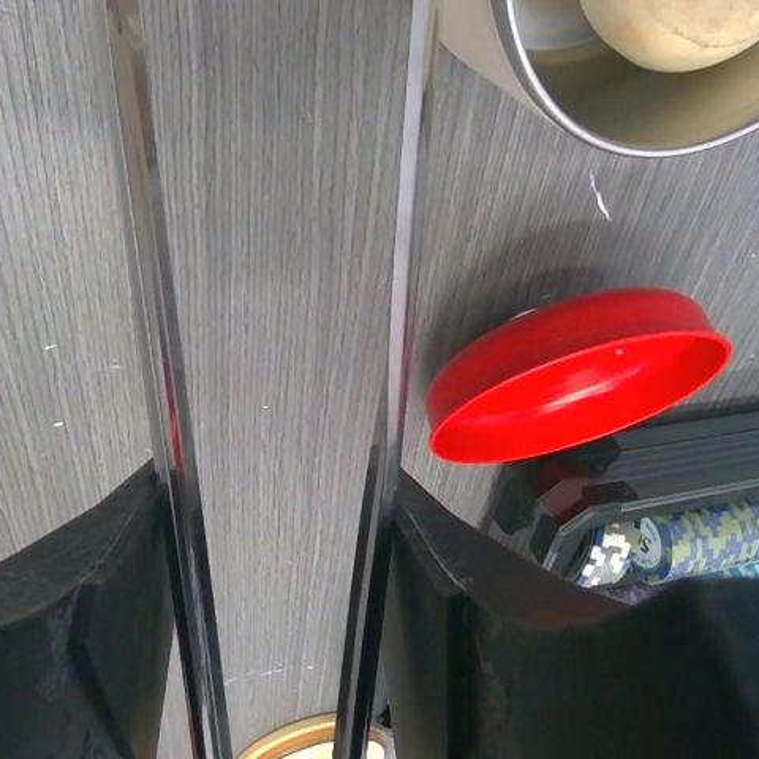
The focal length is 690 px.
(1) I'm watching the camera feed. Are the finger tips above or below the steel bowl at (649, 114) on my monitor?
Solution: Below
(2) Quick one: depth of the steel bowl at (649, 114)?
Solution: 16.9 cm
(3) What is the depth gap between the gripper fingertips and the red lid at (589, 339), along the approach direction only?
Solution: 6.5 cm
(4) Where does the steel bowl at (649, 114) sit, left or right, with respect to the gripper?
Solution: Right
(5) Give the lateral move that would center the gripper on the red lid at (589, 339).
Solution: 9.6 cm right
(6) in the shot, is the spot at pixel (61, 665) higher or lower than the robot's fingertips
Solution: Lower
